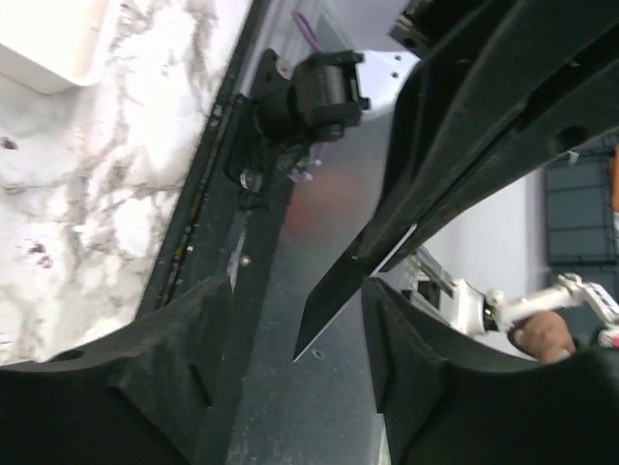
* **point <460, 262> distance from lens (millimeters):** 2367
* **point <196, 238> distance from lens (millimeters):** 404
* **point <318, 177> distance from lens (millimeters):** 585
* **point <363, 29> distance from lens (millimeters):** 679
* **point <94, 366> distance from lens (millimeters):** 62
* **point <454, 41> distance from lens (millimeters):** 126
